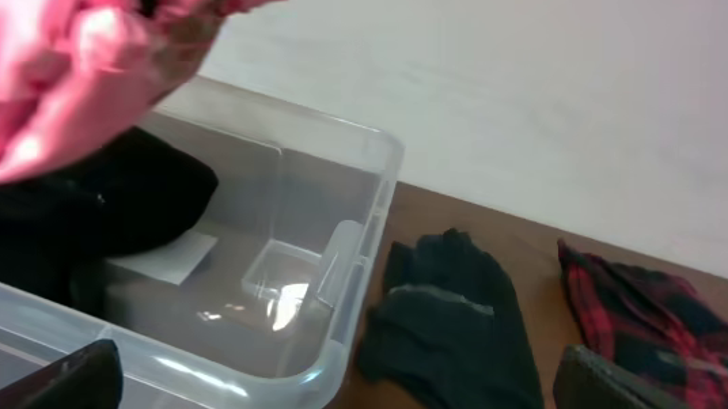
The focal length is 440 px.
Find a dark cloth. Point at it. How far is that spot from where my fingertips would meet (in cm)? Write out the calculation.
Where the fingertips would meet: pixel (336, 379), depth ≈ 9.5 cm
Dark cloth: pixel (444, 343), depth ≈ 31.2 cm
Ahead = object depth − fingertip depth = 31.2 − 9.5 = 21.7 cm
Right of the fingertips ≈ 7.7 cm
Down from the fingertips ≈ 5.5 cm
Distance = √(ahead² + right² + down²) = √(21.7² + 7.7² + 5.5²) = 23.7 cm
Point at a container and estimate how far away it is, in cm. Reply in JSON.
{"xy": [234, 340], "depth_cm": 30.7}
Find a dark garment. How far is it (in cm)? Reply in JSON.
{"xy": [31, 231], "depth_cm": 27.4}
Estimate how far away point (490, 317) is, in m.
0.348
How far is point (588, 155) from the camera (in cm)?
56.0
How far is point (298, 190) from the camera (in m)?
0.394
